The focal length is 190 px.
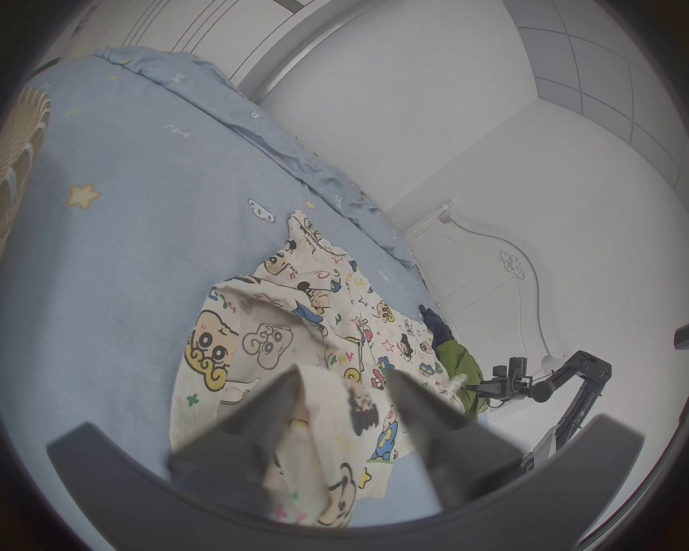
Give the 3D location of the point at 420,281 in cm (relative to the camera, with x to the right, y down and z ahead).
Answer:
(48.1, 3.4, 112.6)

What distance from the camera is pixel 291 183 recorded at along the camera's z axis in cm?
44.1

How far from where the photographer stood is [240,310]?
12.6 cm

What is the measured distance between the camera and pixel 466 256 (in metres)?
1.113

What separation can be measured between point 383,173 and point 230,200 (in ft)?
5.561

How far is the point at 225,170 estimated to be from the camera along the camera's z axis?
0.828 feet

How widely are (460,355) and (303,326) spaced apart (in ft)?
1.890

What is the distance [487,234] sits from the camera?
1057 mm

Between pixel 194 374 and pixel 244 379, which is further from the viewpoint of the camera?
pixel 244 379

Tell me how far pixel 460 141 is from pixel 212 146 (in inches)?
81.57

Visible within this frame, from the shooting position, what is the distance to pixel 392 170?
5.186 feet

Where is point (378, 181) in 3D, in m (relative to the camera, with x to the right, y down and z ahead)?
(0.323, -0.897, 1.645)

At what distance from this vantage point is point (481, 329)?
899mm

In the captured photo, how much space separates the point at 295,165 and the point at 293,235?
336 mm

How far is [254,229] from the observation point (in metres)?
0.234

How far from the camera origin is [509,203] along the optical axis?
100.7 cm

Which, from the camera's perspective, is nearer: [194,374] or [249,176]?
[194,374]

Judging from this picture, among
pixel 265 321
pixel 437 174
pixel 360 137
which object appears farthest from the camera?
pixel 437 174

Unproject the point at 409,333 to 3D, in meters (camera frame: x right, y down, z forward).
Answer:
(0.171, 0.150, 0.458)

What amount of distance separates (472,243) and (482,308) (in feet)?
1.498

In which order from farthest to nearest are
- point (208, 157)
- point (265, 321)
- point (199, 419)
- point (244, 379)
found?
point (208, 157), point (265, 321), point (244, 379), point (199, 419)

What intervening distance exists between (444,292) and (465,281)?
0.515ft

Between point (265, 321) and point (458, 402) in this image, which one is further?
point (458, 402)
